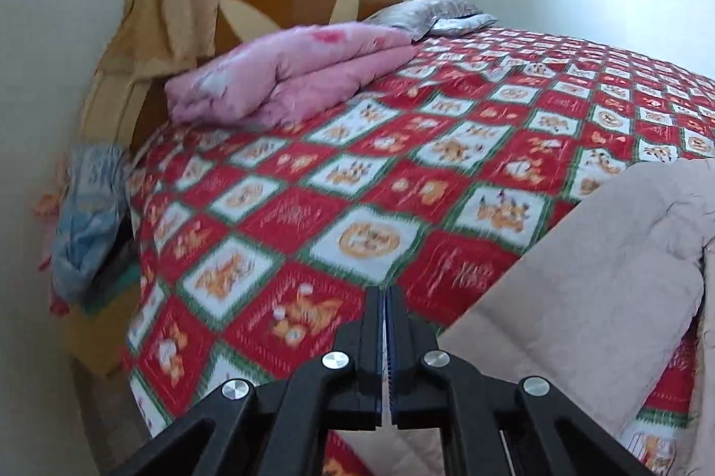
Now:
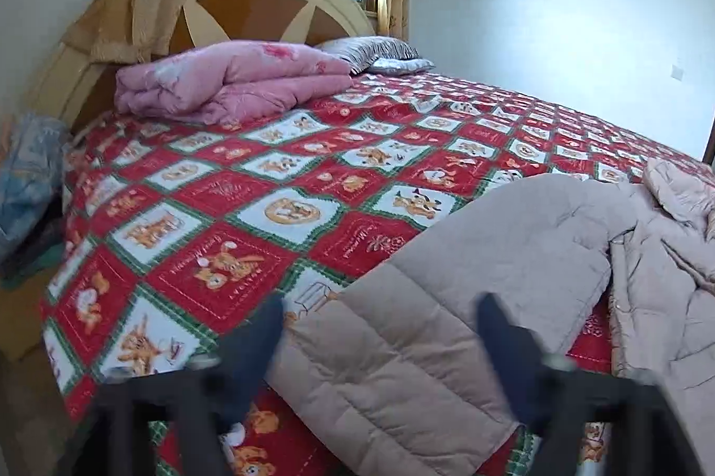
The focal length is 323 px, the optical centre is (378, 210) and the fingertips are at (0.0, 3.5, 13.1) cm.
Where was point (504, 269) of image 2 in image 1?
[595, 302]
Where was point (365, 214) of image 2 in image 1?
[448, 235]
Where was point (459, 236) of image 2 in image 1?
[552, 265]
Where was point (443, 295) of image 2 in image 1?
[533, 346]
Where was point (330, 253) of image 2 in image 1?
[413, 292]
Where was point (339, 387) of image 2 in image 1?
[423, 457]
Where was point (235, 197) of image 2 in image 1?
[305, 225]
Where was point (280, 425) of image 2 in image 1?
out of view
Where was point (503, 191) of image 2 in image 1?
[596, 199]
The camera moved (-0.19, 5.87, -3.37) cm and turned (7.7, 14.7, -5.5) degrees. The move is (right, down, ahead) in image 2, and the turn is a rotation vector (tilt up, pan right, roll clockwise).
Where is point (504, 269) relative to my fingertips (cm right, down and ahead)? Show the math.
In image 1: (595, 302)
Lens distortion: too large to triangulate
Estimated depth ≈ 24.5 cm
Right of the camera ≈ 10.2 cm
Down from the camera ≈ 4.8 cm
From the fingertips = (right, down, depth) − fingertips = (10.2, 4.8, 24.5) − (0.0, 3.5, 13.1) = (10.2, 1.3, 11.4) cm
Would the fingertips close on that exact spot? no
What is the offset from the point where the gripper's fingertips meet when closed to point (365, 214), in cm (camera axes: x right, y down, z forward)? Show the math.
In image 1: (448, 235)
Lens distortion: small
With the camera's turn undone = (448, 235) rotated by (-7.7, -14.7, 5.5) degrees = (360, 281)
Disparity in y = 281 − 214 = 67 px
Pixels from centre = 281 − 210 = 71 px
Depth = (focal length × move down − pixels from centre × move ahead) ÷ disparity = (323 × 5.87 − 71 × (-3.37)) ÷ 67 = (1896.01 − (-239.27)) ÷ 67 = 2135.28 ÷ 67 = 31.9 cm
Right of the camera = (x − centre x) × depth ÷ focal length = (365 − 378) × 31.9 ÷ 323 = -1.3 cm
Down from the camera = (y − centre y) × depth ÷ focal length = (214 − 210) × 31.9 ÷ 323 = 0.4 cm
From the fingertips = (right, down, depth) − fingertips = (-1.3, 0.4, 31.9) − (0.0, 3.5, 13.1) = (-1.3, -3.1, 18.8) cm
Would the fingertips close on that exact spot? no
